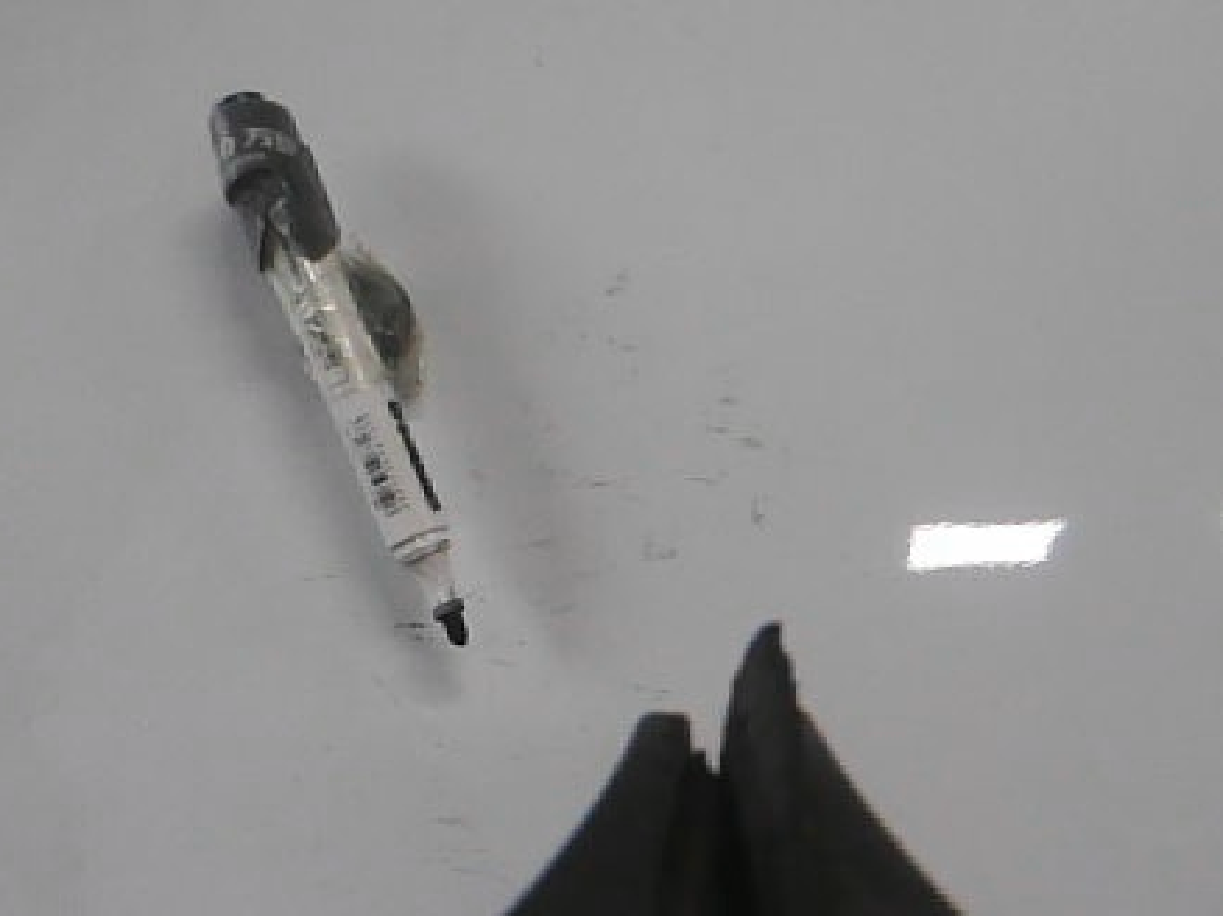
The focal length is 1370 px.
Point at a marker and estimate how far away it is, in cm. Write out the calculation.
Location: (344, 350)
Edges: (245, 94), (451, 540)
Apparent size = sqrt((451 - 245)^2 + (540 - 94)^2) = 491 px
Physical size: about 11.4 cm
Distance from the camera = focal length * physical size / apparent size = 1370 * 11.4 / 491 = 31.8 cm
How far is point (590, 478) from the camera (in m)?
0.34
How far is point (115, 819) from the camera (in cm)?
33.4
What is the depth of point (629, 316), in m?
0.34
